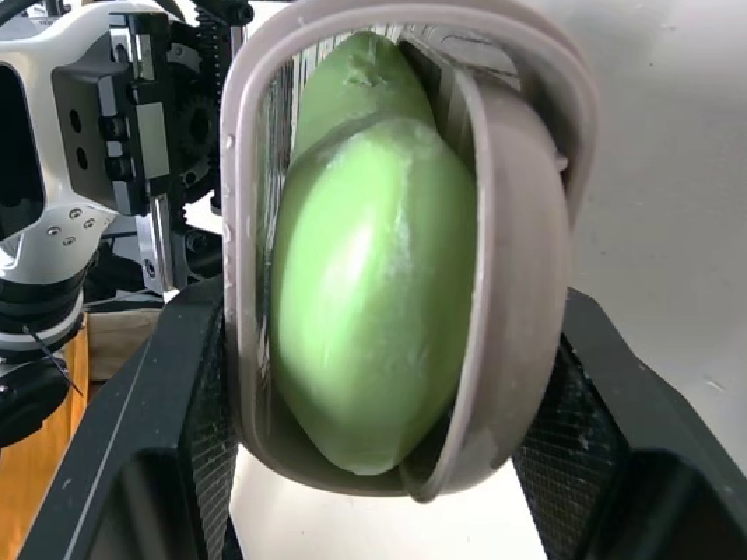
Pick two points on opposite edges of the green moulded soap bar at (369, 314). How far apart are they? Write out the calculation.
Actual size ~ 6.1 cm
Opposite edges: (358, 473), (389, 42)
Apparent size = sqrt((389 - 358)**2 + (473 - 42)**2) = 432 px
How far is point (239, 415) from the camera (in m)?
0.072
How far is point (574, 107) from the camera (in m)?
0.065
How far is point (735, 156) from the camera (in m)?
0.114
